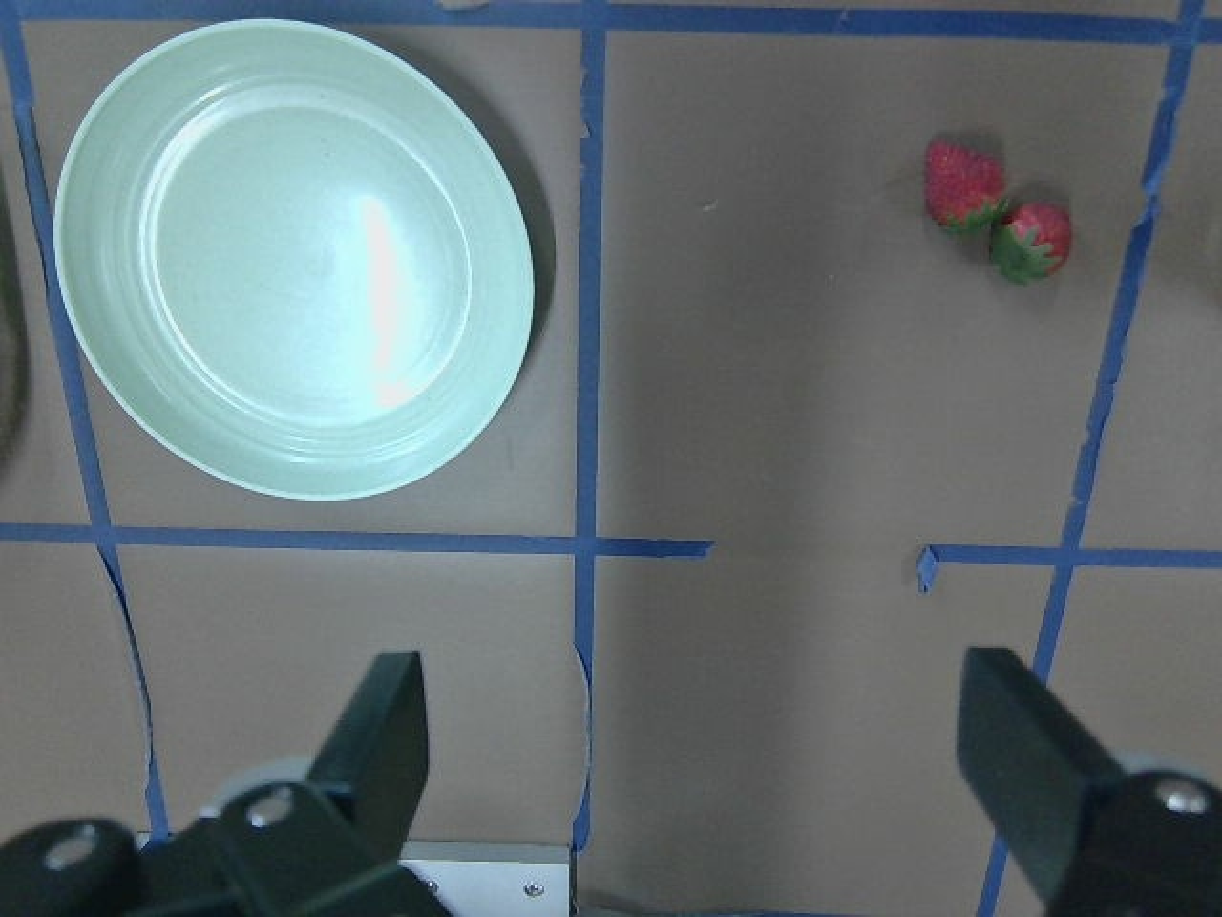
Prompt: How far should the jaws open to grab the strawberry seen at (965, 180)? Use a full sentence.
Response: To grasp the strawberry seen at (965, 180), the gripper must open about 3.0 cm.

Prompt: Tell me the distance from the camera to the pale green plate. Use a full sentence.
Response: From the viewpoint of this photo, the pale green plate is 38.8 cm away.

